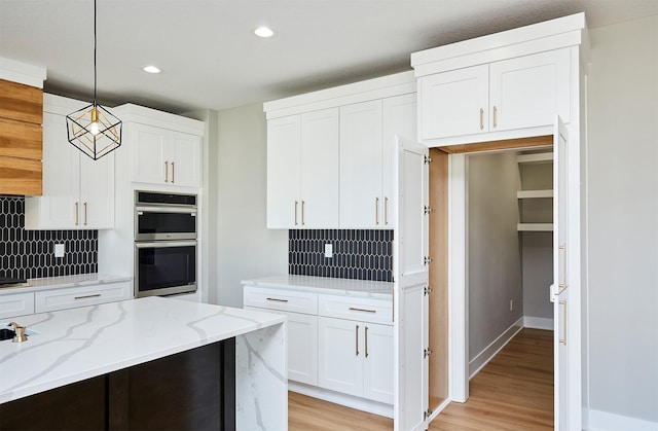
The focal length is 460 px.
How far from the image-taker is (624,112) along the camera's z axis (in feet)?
9.52

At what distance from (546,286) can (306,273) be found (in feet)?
11.0

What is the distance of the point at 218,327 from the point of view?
2143 millimetres

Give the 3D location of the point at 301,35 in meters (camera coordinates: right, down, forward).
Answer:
(-0.18, -1.21, 3.08)

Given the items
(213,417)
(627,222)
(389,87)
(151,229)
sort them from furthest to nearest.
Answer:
(151,229)
(389,87)
(627,222)
(213,417)

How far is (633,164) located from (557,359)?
1434 mm

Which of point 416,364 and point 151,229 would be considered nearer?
point 416,364

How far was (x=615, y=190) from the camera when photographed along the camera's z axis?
2930 millimetres

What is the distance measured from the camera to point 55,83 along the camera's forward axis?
160 inches

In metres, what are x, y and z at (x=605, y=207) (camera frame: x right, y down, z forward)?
(1.79, -0.05, 2.96)

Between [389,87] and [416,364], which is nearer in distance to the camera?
[416,364]

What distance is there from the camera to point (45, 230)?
413 cm

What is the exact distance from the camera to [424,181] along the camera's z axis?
3012 millimetres

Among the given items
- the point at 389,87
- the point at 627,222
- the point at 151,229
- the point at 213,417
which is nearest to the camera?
the point at 213,417

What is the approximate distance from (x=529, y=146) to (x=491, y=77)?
1.82ft

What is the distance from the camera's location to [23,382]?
1417 mm

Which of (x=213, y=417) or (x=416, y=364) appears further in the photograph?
(x=416, y=364)

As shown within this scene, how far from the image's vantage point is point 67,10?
2.71 metres

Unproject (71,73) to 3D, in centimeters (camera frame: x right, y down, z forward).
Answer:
(-214, -118, 380)

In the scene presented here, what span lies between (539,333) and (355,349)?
3.24 m

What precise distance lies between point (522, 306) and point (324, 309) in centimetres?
354

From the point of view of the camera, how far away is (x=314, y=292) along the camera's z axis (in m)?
3.58

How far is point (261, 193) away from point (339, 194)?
121cm
